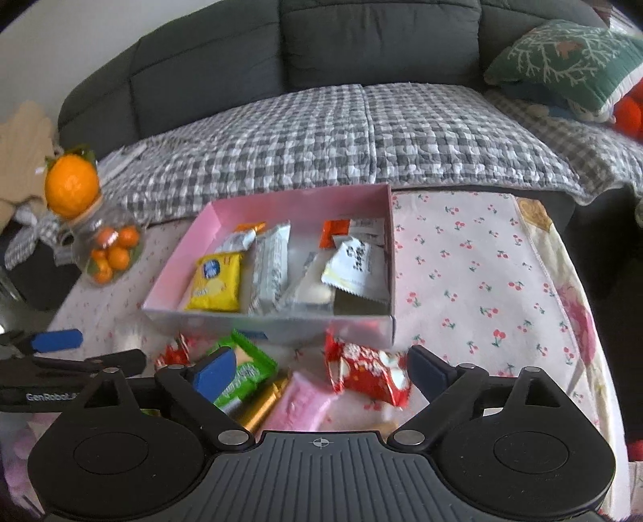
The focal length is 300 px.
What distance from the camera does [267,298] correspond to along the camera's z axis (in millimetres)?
269

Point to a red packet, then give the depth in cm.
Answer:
(370,372), 20.7 cm

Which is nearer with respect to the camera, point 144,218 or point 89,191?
point 89,191

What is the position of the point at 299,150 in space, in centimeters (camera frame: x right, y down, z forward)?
(-3.2, -18.4, 40.8)

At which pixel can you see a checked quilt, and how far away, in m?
(362, 133), 0.402 m

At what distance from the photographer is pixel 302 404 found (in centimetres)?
19.8

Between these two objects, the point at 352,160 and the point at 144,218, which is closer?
the point at 352,160

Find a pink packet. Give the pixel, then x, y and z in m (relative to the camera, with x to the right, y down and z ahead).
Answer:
(299, 404), at (-0.015, 0.089, 0.198)

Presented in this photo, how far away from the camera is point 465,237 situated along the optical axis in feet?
1.034

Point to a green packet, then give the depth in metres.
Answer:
(245,374), 0.213 metres

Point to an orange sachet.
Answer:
(336,229)

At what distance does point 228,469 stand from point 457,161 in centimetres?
41.7

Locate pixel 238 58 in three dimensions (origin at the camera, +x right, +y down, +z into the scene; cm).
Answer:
(-24.9, -65.4, 69.9)

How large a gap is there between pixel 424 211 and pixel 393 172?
0.221ft

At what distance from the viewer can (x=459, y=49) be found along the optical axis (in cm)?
57.4

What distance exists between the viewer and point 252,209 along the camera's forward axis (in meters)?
0.393

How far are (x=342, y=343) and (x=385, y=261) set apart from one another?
10.1 centimetres

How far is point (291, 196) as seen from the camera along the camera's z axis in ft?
1.218

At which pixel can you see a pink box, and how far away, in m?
[181,257], 0.338 m

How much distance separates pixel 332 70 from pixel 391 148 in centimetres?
47.5

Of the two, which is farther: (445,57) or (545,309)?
(445,57)

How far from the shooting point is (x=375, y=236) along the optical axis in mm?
328

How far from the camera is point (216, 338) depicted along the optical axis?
281 mm
